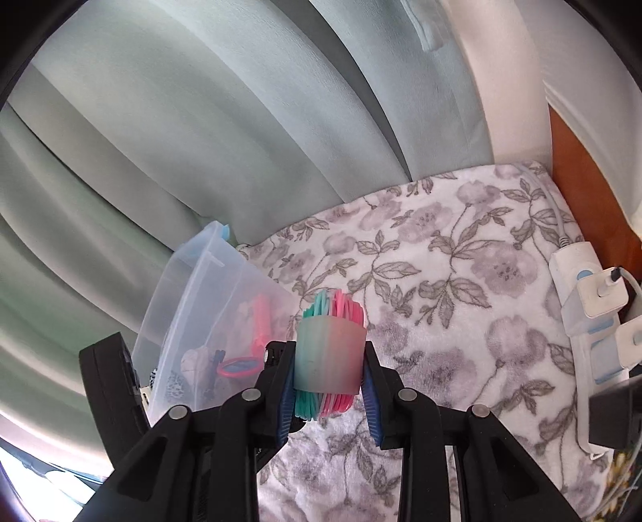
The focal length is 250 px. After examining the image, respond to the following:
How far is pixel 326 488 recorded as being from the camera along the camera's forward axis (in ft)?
0.628

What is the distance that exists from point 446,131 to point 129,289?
2.008 feet

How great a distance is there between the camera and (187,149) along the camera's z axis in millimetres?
273

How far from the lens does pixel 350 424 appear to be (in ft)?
0.727

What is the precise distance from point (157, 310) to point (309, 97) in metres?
0.386

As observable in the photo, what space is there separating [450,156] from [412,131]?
71 millimetres

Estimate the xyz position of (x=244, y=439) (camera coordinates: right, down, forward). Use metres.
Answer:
(-0.024, 0.045, 0.058)

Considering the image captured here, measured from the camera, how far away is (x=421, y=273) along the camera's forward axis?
0.851 ft

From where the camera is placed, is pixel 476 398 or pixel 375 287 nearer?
pixel 476 398

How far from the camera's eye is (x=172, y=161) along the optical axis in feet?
0.937

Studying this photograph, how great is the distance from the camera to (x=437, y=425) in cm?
6.2

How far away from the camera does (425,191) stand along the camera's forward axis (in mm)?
312

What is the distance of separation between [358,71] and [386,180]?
0.542ft

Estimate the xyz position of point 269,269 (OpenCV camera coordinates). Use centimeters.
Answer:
(-10.7, -2.4, 45.5)

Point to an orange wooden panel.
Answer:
(577, 168)

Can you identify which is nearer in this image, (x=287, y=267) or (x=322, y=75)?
(x=322, y=75)

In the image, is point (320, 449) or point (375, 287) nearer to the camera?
point (320, 449)

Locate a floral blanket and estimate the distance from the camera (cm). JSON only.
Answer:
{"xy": [461, 281], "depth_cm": 22.6}

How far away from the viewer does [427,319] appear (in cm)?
23.1
